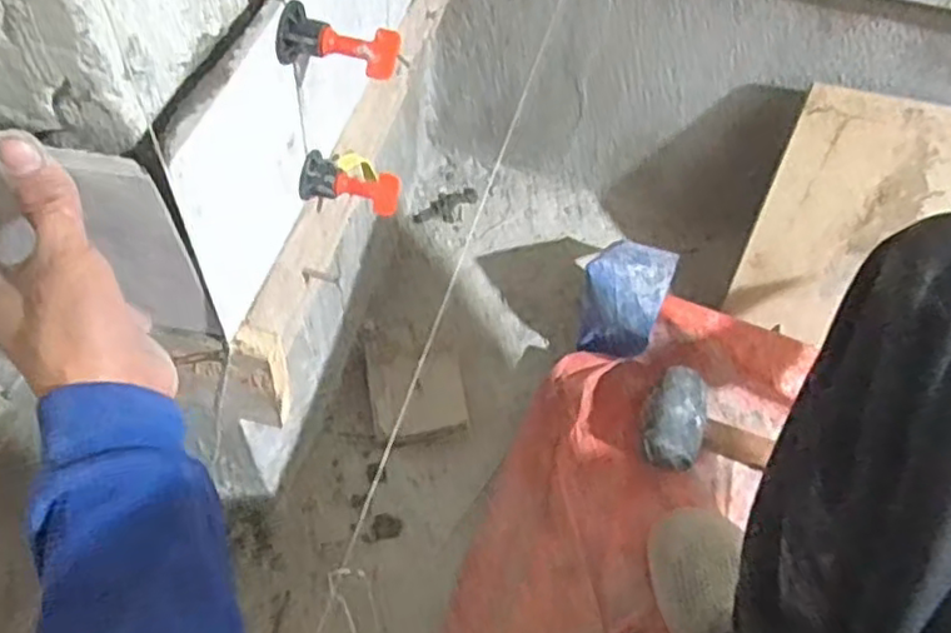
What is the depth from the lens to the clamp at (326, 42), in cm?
40.4
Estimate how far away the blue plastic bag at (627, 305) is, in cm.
85.4
